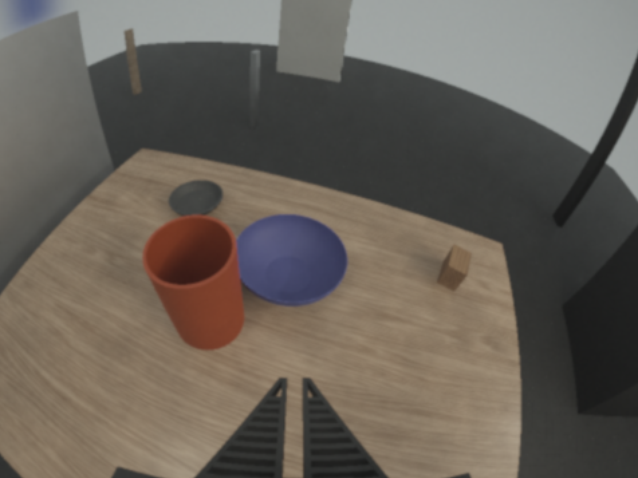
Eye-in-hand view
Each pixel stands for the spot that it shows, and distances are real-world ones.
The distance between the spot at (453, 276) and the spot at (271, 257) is 0.233 metres.
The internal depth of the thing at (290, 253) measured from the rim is 0.038 metres.
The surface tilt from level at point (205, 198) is 2°.
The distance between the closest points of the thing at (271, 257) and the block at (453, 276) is 0.133 metres.
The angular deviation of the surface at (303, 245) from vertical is 56°.
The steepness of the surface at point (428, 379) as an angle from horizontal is 0°.
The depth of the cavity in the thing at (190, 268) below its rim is 0.106 metres.
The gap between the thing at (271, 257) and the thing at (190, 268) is 0.005 metres.
